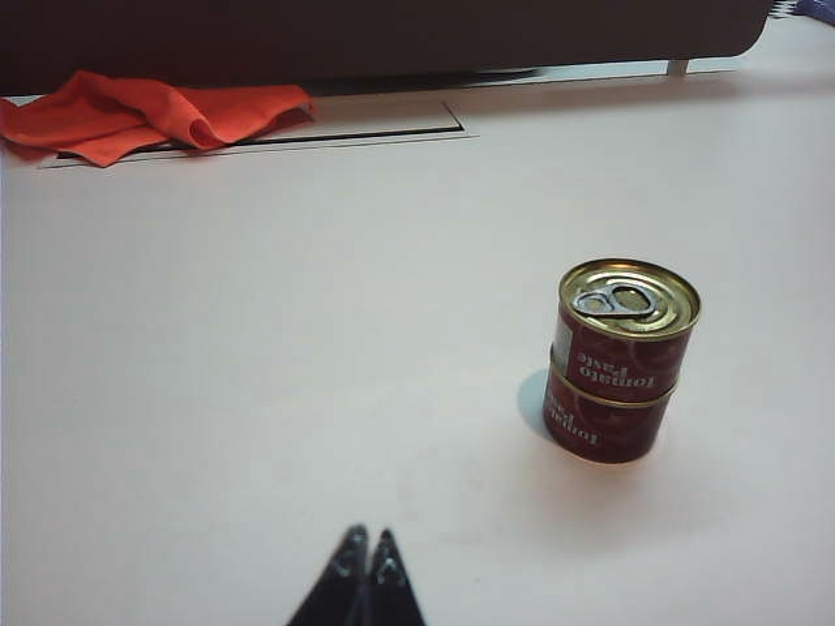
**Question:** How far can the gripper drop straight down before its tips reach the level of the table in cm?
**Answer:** 12.3

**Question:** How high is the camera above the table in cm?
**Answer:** 21.1

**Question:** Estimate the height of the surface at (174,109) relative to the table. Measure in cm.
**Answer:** 3.3

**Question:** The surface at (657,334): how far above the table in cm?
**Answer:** 7.4

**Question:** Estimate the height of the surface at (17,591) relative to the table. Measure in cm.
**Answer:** 0.0

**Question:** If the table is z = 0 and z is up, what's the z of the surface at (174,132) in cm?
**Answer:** 1.7

